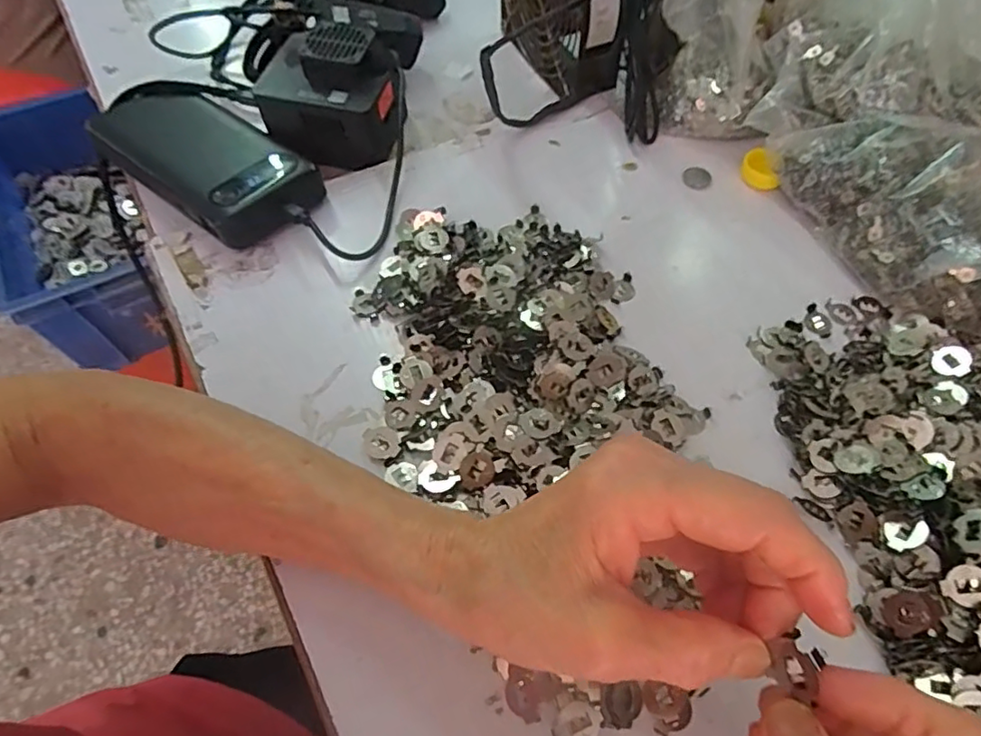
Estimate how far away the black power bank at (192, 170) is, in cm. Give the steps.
Endpoints: (119, 100), (291, 223)
Real span ≈ 13.4 cm
Span in the image = sqrt((291 - 119)^2 + (223 - 100)^2) = 211 px
Focal length ≈ 580 px
Distance = focal length * real span / span in the image = 580 * 13.4 / 211 = 36.8 cm
